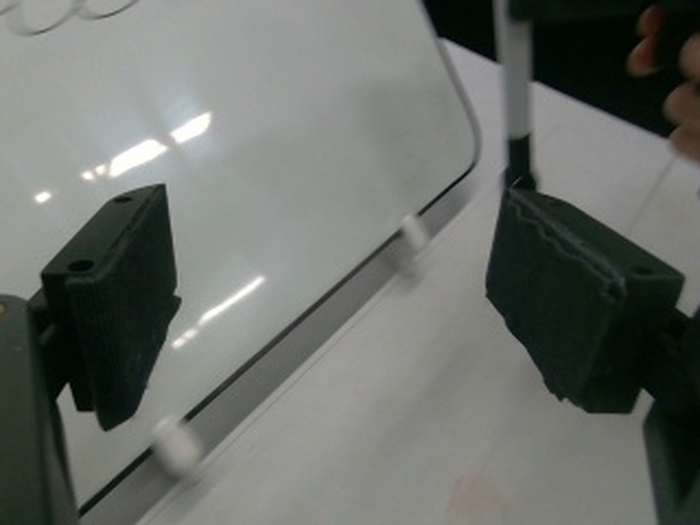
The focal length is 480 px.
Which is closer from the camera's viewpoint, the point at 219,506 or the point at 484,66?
the point at 219,506

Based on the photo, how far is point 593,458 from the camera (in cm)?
24.7

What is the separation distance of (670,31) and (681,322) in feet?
0.54

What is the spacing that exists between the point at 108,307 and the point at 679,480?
0.09 m

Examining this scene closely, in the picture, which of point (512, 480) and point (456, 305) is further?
point (456, 305)

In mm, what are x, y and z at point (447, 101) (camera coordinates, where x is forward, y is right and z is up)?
(326, 64, 108)

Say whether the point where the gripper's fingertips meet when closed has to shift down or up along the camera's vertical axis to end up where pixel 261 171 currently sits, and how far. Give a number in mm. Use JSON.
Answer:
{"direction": "up", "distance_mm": 39}

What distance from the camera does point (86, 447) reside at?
16.1 cm

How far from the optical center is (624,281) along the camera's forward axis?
77 mm

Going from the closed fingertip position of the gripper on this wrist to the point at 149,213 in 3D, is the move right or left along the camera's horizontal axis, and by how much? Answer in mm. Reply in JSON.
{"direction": "left", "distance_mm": 35}

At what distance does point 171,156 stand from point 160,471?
0.14m

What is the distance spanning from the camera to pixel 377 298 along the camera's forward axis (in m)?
0.29

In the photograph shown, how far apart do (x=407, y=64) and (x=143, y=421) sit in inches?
10.01

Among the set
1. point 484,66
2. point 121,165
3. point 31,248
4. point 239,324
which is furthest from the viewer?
point 484,66

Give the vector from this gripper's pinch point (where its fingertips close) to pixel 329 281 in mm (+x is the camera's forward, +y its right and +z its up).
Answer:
(135, -5, -14)

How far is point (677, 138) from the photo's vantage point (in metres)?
0.22

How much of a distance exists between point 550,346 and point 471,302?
21.0cm

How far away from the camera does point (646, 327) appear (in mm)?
79

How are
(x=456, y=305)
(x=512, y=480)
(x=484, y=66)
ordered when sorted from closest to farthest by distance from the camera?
(x=512, y=480) → (x=456, y=305) → (x=484, y=66)

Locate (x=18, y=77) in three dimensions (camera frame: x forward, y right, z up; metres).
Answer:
(0.162, -0.122, 0.068)

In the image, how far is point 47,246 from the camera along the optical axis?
0.16 meters

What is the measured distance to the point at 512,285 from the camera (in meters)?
0.10

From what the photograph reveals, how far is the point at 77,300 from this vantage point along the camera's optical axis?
70 millimetres

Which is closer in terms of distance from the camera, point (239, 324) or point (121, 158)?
point (121, 158)

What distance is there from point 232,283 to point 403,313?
0.11 meters

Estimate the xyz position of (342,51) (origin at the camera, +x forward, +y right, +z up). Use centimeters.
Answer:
(26.9, -0.5, 11.9)

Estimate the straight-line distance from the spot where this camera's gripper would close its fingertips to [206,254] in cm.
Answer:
11.0
